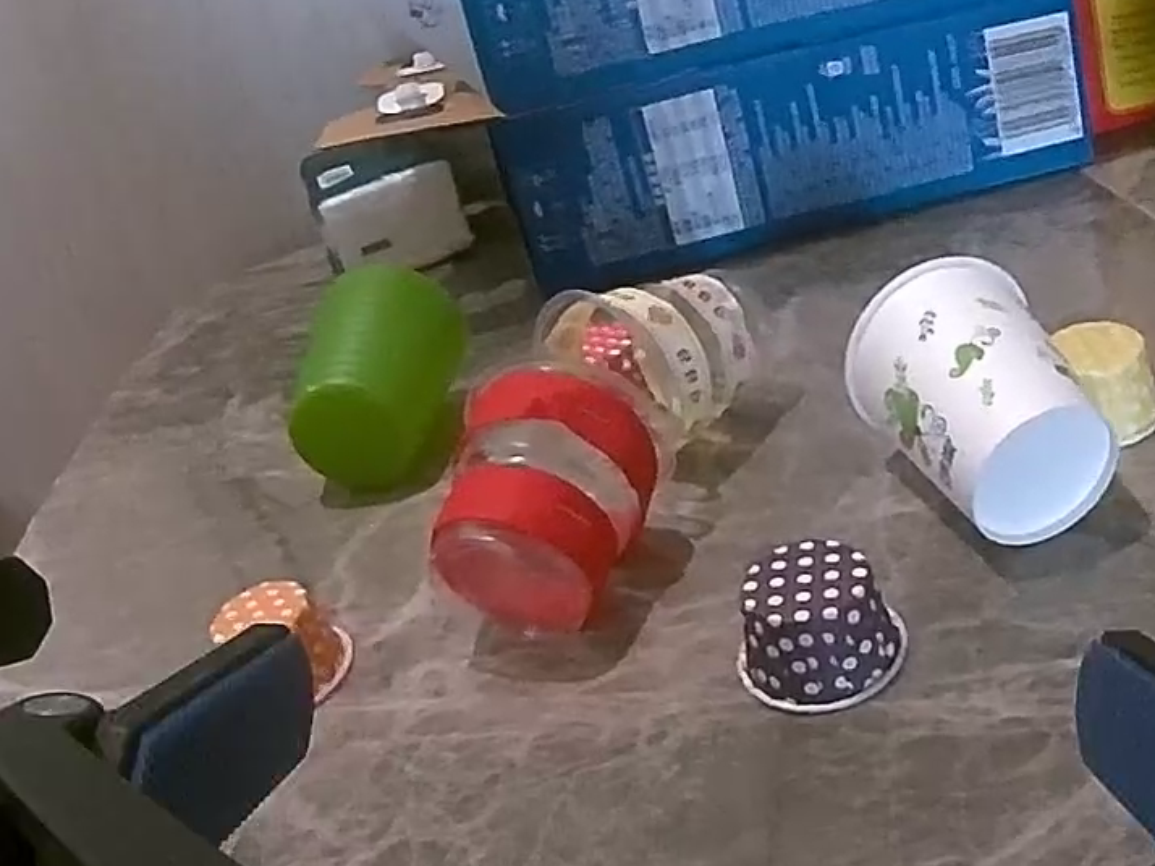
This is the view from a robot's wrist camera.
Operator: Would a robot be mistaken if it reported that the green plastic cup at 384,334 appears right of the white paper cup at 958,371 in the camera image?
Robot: Yes
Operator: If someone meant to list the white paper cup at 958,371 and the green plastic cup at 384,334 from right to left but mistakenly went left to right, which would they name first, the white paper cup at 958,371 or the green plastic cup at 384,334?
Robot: The green plastic cup
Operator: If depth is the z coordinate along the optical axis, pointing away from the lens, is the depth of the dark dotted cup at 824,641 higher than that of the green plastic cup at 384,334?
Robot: No
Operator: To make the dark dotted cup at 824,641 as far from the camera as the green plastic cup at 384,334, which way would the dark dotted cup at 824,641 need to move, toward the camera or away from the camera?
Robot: Away from the camera
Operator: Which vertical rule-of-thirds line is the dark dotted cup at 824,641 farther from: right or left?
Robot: Left
